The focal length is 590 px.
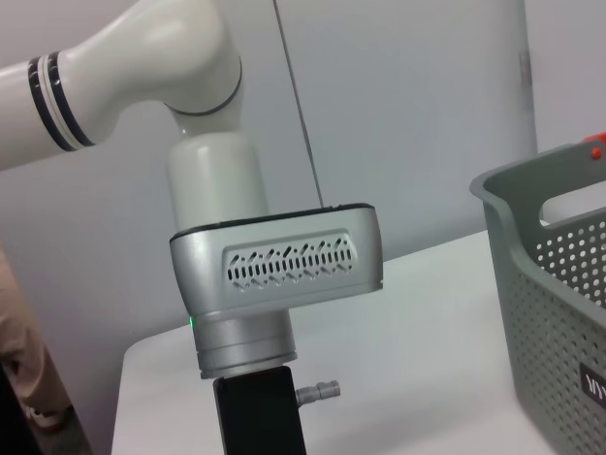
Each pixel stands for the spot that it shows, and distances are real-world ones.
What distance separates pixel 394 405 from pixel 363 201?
340 millimetres

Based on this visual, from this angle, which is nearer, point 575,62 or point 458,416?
point 458,416

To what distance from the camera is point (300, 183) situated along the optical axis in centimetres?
77.6

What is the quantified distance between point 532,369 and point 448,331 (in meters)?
0.186

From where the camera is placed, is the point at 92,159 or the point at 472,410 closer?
the point at 472,410

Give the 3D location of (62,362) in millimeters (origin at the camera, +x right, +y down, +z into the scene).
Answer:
(-310, 174, 770)

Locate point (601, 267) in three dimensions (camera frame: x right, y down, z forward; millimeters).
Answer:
(257, 34, 506)

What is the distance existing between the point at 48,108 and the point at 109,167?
0.361 metres

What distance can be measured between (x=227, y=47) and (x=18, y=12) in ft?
1.310

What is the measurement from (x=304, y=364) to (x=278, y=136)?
0.291 meters

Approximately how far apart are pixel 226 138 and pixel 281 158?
0.401 m

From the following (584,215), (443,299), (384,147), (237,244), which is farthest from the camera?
(384,147)

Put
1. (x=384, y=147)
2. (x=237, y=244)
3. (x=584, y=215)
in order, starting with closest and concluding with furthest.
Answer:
(x=237, y=244) < (x=584, y=215) < (x=384, y=147)

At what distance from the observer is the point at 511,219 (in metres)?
0.390

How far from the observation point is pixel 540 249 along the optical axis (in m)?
0.488

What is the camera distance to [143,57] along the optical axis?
34.1cm

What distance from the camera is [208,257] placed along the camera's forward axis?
316 millimetres

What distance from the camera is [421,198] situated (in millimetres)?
821

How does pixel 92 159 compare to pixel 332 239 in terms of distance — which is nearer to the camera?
pixel 332 239

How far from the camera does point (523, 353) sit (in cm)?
43.7

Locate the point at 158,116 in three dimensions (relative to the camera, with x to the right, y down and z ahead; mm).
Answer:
(-171, -131, 701)

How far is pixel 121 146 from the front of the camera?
70.2cm

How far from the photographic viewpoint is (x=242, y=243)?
31.7 cm
